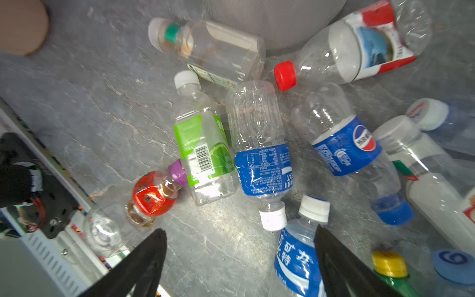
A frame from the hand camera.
<question>Where is the blue-labelled bottle seen at (258, 133) vertically relative to where my hand is pointing, in the wrist camera image? A rough figure will do. Say it as you would aloud.</question>
<answer>Up by one centimetre.</answer>
<question>Does the TCP fall short of the blue-labelled bottle seen at (258, 133) after 7.4 centimetres along its heading? Reply YES or NO.</question>
<answer>YES.</answer>
<question>How far apart are the fingertips and the green bottle seen at (388, 261)? A rough figure will do. Say it as you would aloud.</question>
<answer>Twenty centimetres.</answer>
<question>How far should the hand move laterally to line up with the blue-labelled bottle seen at (258, 133)? A rough figure will do. Say it as you would aloud.</question>
<answer>Right by two centimetres.</answer>
